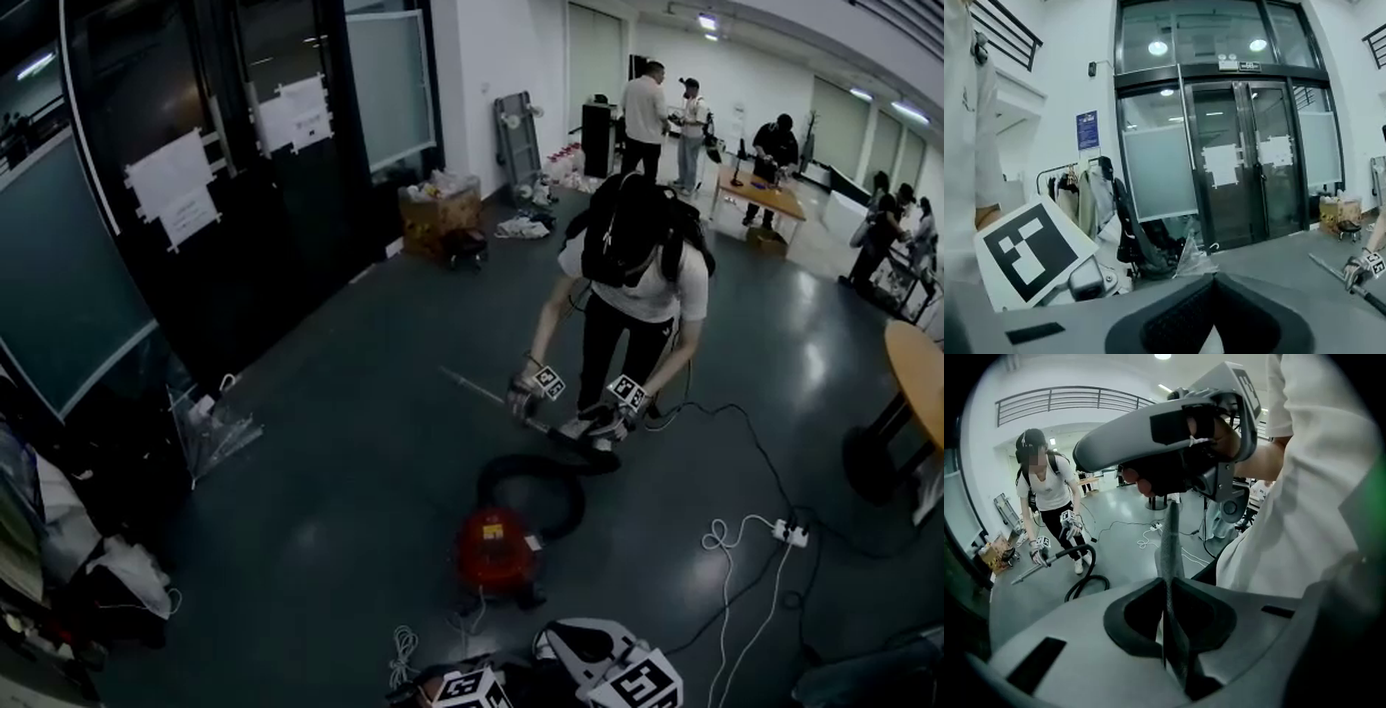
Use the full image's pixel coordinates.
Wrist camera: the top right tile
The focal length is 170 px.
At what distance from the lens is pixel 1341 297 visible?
27.78 inches

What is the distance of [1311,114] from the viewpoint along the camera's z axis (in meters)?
2.013

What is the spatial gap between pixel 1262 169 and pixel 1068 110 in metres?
2.744

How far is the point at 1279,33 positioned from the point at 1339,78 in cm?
131.3

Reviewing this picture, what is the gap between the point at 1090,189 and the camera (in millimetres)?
1685

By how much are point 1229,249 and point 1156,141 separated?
71.89 inches

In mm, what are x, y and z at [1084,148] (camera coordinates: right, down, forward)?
(-1006, -350, 2148)

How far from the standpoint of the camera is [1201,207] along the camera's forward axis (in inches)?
87.18

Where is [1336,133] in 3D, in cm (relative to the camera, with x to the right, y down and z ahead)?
(278.9, -80.5, 192.4)

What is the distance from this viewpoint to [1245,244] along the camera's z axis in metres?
2.165

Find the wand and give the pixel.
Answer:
(1362, 292)

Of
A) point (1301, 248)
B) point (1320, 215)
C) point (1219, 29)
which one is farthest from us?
point (1219, 29)

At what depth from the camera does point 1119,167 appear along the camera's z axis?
89.26 inches

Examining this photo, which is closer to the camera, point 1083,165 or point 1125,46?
point 1083,165

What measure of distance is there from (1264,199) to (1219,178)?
735 millimetres

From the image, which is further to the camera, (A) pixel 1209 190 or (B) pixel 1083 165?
(A) pixel 1209 190

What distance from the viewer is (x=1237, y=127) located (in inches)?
85.26

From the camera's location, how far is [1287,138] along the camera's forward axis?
2.059 metres
